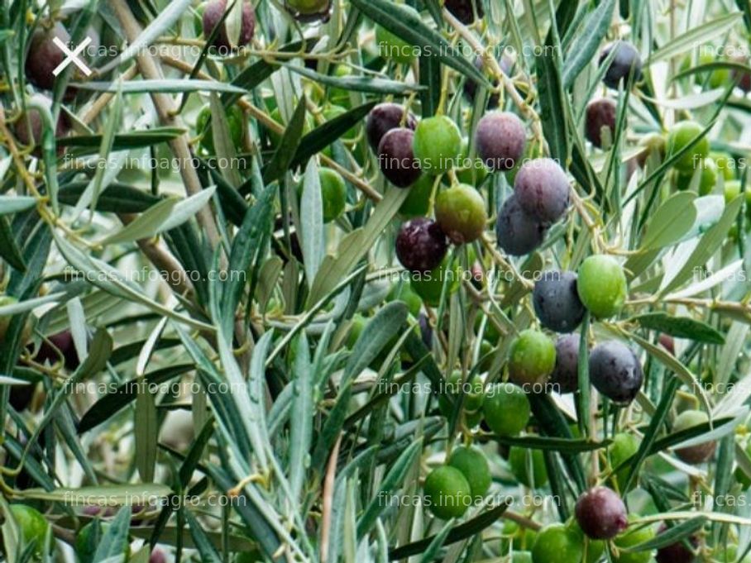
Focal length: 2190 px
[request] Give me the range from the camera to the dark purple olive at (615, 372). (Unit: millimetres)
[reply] Roughly 748 millimetres.
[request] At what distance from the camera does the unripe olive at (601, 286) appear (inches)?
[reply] Depth: 27.9 inches.
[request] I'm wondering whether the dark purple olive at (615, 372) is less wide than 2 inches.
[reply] Yes
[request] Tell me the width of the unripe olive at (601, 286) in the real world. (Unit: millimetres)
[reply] 16 millimetres, roughly.
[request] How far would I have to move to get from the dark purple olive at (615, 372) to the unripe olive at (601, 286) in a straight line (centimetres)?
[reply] Close to 5.0 centimetres.
